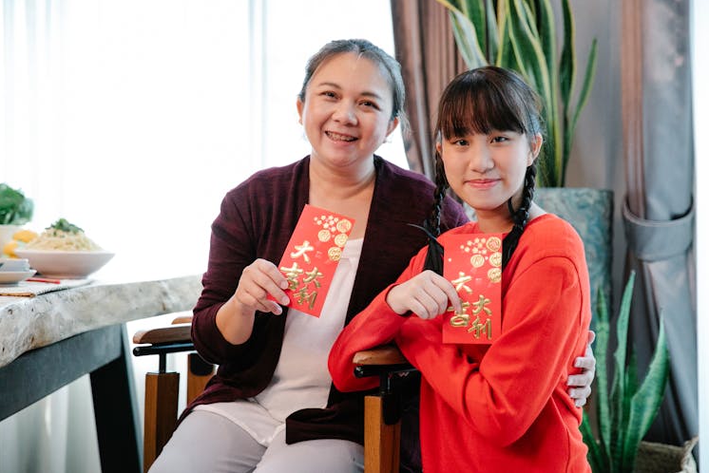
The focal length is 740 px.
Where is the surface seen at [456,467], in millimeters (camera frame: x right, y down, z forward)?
(176, 398, 1272)

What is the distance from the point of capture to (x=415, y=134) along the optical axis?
2877 millimetres

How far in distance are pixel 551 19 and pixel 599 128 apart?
484mm

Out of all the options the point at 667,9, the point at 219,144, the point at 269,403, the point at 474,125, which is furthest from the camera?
the point at 219,144

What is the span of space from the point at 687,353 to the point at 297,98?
1627 millimetres

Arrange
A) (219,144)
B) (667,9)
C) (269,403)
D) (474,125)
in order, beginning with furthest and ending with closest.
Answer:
(219,144)
(667,9)
(269,403)
(474,125)

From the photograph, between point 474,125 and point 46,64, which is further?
point 46,64

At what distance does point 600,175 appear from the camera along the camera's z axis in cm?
279

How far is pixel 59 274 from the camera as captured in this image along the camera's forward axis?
1.87 m

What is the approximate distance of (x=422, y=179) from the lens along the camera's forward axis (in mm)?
1732

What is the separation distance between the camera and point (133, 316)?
1795 mm

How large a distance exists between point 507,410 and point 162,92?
2.31 m

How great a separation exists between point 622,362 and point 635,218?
54 cm

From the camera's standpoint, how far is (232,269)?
164 centimetres

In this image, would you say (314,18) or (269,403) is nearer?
(269,403)

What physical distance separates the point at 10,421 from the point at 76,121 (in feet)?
4.02

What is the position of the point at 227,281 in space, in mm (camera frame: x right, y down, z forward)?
(-280, 100, 1632)

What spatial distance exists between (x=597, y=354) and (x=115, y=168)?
78.9 inches

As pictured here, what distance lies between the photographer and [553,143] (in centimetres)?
260

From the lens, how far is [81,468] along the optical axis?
301 centimetres

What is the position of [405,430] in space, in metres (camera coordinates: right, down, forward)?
(0.11, 0.40, 1.53)

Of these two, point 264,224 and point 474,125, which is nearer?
point 474,125

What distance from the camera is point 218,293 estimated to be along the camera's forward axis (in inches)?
63.9
